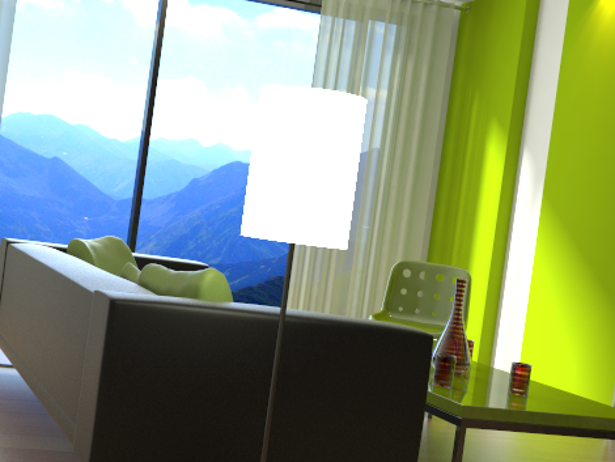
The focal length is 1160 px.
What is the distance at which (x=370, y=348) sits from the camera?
3.46 m

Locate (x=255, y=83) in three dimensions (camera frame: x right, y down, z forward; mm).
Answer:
(-639, -1821, 14276)

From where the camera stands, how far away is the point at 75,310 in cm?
363

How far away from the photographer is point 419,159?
8524 mm

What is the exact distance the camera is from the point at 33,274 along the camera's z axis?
4.49 meters

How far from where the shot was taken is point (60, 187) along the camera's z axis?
13.9 m

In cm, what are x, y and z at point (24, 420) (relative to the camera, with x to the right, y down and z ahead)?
(-108, 73, 438)

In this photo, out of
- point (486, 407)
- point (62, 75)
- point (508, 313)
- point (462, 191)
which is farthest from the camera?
point (62, 75)

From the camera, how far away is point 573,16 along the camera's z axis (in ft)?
24.2

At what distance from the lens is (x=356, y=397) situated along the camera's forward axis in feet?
11.3

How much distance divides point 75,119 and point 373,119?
6.43 meters

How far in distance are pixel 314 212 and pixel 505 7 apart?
5.56 metres

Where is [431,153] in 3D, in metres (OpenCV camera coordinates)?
(0.89, -0.56, 8.54)

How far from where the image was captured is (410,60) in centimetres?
847

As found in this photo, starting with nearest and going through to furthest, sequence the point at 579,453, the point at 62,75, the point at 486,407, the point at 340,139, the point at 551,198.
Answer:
1. the point at 340,139
2. the point at 486,407
3. the point at 579,453
4. the point at 551,198
5. the point at 62,75

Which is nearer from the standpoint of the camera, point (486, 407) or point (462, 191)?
point (486, 407)

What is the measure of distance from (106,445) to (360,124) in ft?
3.68

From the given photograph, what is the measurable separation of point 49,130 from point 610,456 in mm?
9605

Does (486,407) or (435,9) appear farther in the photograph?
(435,9)

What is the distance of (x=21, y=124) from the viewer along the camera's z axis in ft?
44.7

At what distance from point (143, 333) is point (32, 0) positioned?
440 inches

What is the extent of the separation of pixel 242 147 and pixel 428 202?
5.87 meters

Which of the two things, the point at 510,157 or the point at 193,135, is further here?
the point at 193,135
